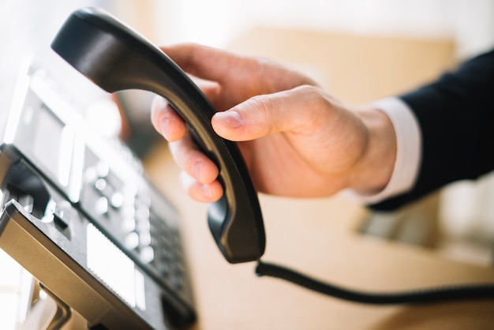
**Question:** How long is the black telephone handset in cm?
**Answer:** Approximately 17.7 centimeters.

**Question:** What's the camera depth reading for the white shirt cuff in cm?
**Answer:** 59.7 centimeters or so.

